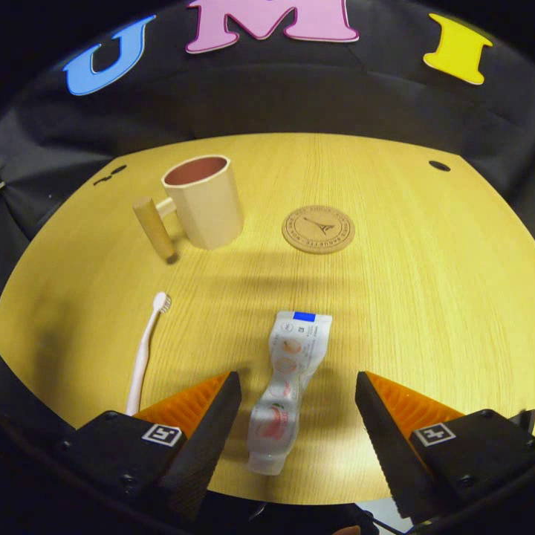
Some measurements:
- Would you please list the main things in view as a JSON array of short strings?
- ["mug", "toothbrush", "round coaster", "clear plastic package", "wooden table", "colourful letters", "dark cloth backdrop", "gripper fingers"]
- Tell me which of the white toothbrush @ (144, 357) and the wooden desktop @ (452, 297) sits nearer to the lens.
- the white toothbrush
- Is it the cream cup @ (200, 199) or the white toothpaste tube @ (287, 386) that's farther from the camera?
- the cream cup
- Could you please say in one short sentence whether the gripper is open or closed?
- The gripper is open.
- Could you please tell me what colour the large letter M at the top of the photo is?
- Pink.
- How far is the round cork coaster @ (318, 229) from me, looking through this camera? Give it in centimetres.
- about 28.6 centimeters
